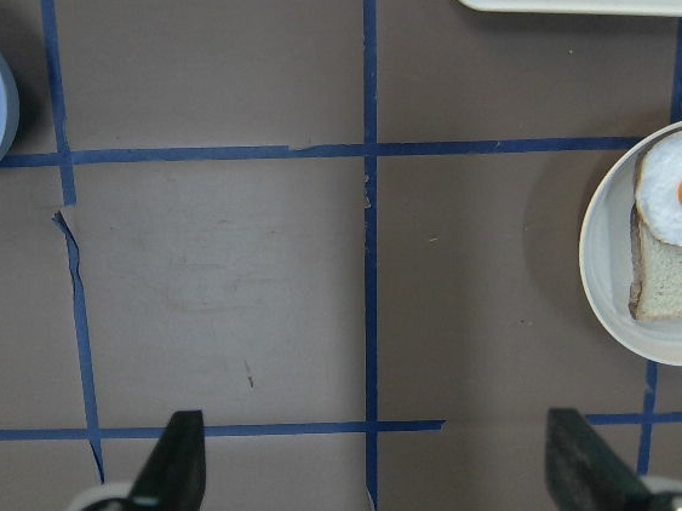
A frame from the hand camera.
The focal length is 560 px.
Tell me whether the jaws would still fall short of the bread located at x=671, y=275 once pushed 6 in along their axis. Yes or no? Yes.
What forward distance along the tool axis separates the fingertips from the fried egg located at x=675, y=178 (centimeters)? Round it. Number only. 27
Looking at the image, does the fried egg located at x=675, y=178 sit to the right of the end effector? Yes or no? Yes.
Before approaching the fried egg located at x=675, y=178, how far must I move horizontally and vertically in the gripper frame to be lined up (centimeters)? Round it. 25 right, then 6 up
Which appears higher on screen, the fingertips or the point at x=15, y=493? The fingertips.
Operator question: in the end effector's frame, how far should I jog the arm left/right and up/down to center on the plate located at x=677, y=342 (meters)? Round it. 0.28 right, then 0.08 down
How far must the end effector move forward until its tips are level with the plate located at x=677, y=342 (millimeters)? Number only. 301
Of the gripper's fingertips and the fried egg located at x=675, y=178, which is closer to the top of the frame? The fried egg located at x=675, y=178.
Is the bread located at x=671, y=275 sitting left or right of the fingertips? right
